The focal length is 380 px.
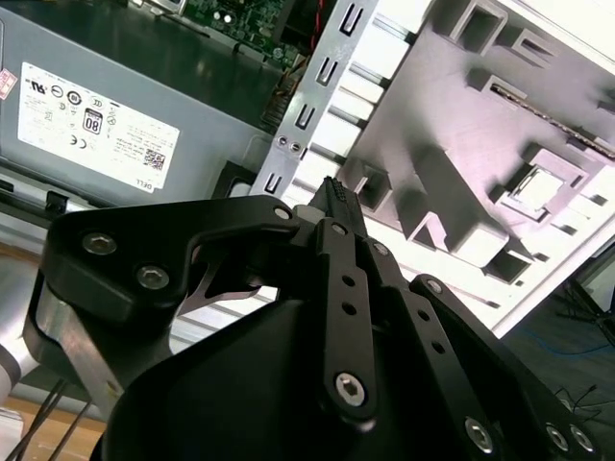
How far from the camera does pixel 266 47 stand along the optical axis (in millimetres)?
300

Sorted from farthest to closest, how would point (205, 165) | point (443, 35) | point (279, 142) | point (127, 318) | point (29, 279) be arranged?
point (29, 279) > point (443, 35) > point (205, 165) > point (279, 142) > point (127, 318)

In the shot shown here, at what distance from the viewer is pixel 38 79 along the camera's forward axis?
182 millimetres

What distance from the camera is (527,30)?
10.92 inches

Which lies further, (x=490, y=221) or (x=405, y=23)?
(x=405, y=23)

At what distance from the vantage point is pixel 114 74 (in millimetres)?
180

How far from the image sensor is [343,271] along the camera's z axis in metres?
0.10

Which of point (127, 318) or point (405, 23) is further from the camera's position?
point (405, 23)

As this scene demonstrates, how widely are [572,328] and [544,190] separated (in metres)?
1.63

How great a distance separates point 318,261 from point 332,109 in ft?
0.87

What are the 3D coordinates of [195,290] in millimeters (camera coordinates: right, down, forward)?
(-31, 18, 107)

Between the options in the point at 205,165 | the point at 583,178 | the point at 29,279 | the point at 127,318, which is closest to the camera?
the point at 127,318

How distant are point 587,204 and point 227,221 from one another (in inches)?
16.39

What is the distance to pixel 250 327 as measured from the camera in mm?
78

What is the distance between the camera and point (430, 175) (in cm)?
33.6

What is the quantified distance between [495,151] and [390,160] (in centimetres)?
9.6

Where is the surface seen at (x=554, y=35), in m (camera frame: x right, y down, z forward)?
(0.196, -0.152, 0.297)

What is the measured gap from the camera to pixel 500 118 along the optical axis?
33.4cm

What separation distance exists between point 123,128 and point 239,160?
0.201ft

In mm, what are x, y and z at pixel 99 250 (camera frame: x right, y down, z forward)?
(-42, 5, 77)

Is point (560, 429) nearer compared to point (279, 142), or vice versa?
point (560, 429)

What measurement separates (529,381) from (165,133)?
0.604 feet

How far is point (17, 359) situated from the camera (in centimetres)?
38.3
